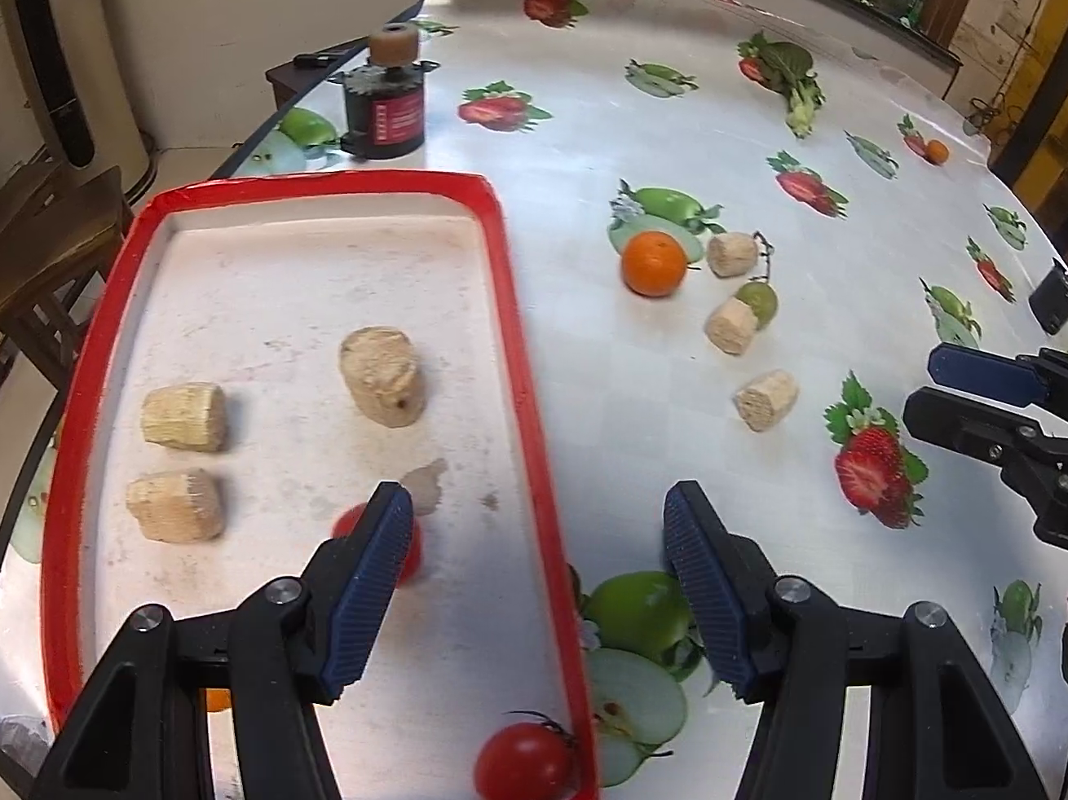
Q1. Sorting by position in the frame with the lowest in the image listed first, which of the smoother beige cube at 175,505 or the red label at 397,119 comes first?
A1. The smoother beige cube

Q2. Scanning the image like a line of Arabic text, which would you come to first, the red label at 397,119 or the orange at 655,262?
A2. The orange

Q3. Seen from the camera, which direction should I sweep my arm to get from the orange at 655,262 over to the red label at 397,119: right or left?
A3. Left

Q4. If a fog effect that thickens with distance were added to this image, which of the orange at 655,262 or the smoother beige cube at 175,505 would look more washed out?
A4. The orange

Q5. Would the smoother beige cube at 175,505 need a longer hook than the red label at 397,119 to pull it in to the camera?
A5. No

